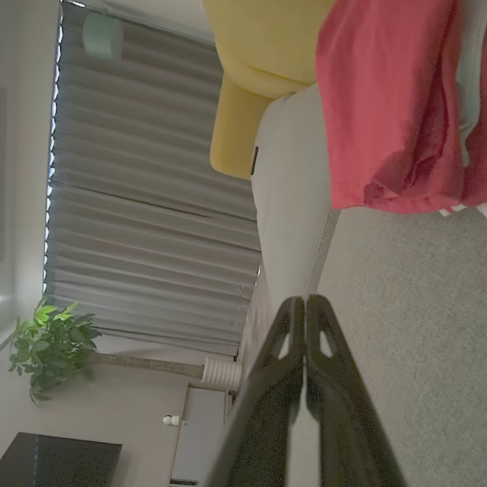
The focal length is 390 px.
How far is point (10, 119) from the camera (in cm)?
329.9
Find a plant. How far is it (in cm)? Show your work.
Position in the image: (53, 347)
Edges: (44, 399), (60, 310)
Size in pixels = sqrt((60 - 44)^2 + (399 - 310)^2) = 90 px
True size: about 76.2 cm
Distance = focal length * true size / size in pixels = 390 * 76.2 / 90 = 330.2 cm
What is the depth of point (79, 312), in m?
3.735
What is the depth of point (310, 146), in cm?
75.2
